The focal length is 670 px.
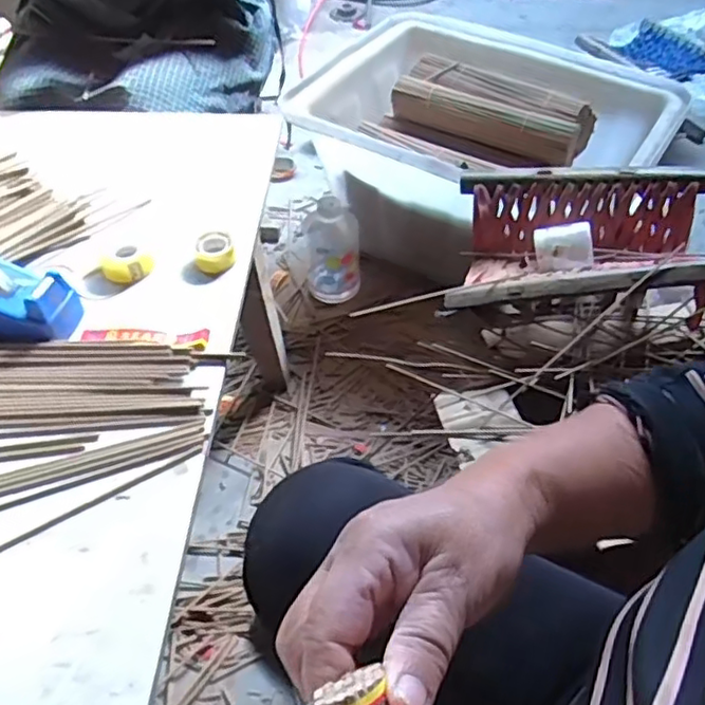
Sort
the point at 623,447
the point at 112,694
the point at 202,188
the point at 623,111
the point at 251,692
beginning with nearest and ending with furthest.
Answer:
1. the point at 623,447
2. the point at 112,694
3. the point at 202,188
4. the point at 251,692
5. the point at 623,111

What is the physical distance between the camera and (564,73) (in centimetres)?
109.3

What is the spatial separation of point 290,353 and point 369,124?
1.350 ft

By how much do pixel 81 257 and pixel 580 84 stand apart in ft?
2.794

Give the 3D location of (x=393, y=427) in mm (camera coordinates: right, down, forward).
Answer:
(65, 115, 1028)

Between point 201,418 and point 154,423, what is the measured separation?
0.035 metres

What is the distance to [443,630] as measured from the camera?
0.766 ft

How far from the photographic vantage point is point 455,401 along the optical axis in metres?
0.762

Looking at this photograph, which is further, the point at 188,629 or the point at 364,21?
the point at 364,21

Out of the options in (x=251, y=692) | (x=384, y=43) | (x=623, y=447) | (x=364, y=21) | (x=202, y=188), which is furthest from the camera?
(x=364, y=21)

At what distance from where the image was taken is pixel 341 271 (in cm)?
116.1

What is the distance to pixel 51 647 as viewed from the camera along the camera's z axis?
0.424 meters

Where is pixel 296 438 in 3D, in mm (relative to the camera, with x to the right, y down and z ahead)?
(-83, 129, 1025)

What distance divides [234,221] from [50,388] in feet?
0.738

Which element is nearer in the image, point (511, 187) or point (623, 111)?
point (511, 187)

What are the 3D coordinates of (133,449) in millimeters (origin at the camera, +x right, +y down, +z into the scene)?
(-161, 72, 513)

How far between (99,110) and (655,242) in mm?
703

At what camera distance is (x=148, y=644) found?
0.421 m

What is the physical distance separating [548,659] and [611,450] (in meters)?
0.169

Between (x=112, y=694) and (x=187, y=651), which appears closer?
(x=112, y=694)

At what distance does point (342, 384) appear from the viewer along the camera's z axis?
1076 millimetres

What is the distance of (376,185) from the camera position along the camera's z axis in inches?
41.73

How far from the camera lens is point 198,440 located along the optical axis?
0.513 metres
